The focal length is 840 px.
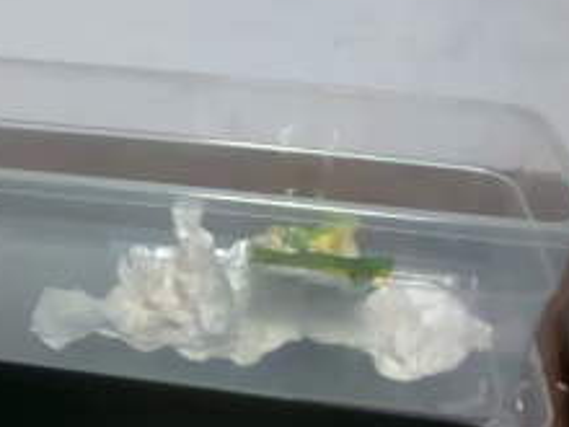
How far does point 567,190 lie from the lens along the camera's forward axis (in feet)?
1.156

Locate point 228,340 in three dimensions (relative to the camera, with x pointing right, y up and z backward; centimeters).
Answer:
(-2.4, -5.4, -35.6)

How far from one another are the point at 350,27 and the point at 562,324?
0.849ft

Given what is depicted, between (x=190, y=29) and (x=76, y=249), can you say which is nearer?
(x=76, y=249)

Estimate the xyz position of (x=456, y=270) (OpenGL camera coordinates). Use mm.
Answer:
(66, -23, -335)

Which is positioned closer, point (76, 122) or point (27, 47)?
point (76, 122)

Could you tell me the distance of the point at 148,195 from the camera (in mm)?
316

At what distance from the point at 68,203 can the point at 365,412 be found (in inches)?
5.45

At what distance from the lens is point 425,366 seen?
0.368 metres

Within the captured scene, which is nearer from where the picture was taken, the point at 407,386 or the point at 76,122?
the point at 407,386

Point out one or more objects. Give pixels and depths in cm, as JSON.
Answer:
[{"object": "yellow-green wrapper", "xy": [314, 249], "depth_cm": 33.0}]

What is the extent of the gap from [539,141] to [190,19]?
0.930ft

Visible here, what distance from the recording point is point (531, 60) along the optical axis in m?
0.597

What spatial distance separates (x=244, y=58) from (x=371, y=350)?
29.6cm

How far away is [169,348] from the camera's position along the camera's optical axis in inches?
14.24

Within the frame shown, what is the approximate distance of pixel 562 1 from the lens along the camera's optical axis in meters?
0.581

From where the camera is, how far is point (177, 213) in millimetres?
320

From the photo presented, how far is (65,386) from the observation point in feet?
1.015
